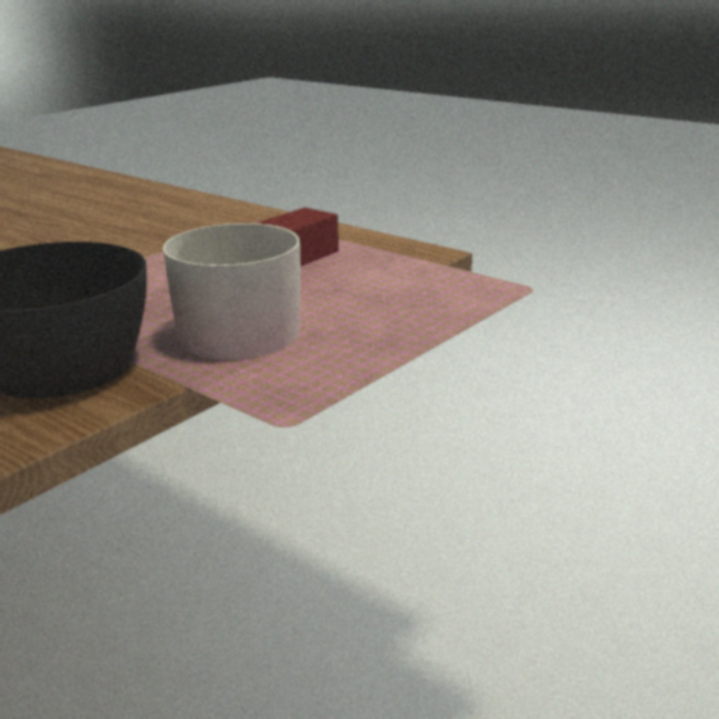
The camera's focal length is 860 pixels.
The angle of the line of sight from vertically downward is 64 degrees.
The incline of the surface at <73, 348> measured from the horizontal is 75 degrees.
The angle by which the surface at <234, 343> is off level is 86 degrees.
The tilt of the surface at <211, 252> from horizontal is 88 degrees.
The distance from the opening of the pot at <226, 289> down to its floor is 0.09 meters.
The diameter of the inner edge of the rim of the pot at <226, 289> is 0.12 meters.
